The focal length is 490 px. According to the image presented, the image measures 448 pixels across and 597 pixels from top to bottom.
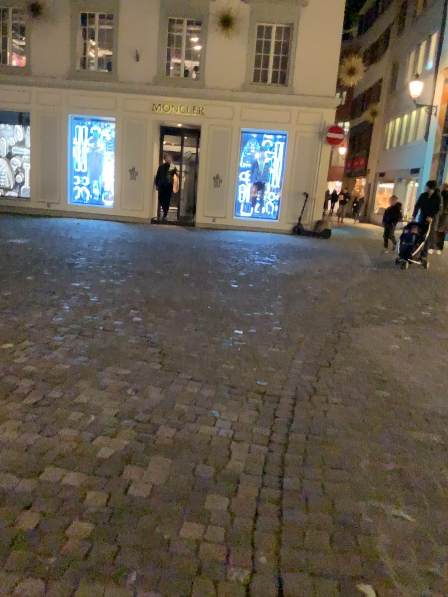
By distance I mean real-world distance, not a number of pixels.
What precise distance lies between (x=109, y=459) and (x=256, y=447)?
733 mm

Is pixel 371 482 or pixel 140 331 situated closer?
pixel 371 482

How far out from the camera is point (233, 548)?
1.83 metres

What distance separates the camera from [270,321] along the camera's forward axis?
15.8ft

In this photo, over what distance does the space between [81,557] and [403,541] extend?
1.20m

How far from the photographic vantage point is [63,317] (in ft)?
14.1

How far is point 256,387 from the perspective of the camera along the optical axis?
129 inches

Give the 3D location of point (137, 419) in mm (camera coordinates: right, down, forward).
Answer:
(-467, 699, 2688)

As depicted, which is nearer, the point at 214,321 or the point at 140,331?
the point at 140,331

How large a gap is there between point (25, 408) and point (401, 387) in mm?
2445

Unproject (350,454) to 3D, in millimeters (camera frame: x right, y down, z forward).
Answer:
(644, 827, 2498)

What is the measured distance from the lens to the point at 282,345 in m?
4.17

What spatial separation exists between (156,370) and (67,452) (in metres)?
1.13

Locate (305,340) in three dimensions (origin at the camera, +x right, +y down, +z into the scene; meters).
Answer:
(0.73, 0.43, 4.34)

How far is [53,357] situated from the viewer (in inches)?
135

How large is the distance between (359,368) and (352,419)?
917 millimetres

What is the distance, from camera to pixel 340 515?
79.6 inches

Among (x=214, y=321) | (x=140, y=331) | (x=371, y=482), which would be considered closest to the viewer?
(x=371, y=482)

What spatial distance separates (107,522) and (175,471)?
1.42 ft

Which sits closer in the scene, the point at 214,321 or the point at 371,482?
the point at 371,482

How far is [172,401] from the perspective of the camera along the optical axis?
2957 millimetres

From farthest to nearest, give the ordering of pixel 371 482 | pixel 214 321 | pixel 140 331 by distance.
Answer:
pixel 214 321 → pixel 140 331 → pixel 371 482

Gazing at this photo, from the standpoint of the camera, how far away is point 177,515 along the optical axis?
1.97 m
